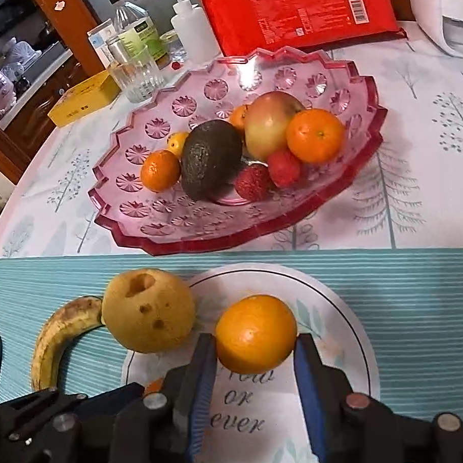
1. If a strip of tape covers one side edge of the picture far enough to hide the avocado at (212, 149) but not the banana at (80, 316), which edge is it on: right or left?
Right.
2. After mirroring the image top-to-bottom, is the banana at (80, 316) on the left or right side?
Left.
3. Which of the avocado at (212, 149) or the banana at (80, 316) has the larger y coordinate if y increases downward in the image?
The banana.
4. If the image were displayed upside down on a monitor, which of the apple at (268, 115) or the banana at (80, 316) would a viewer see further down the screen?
The apple.
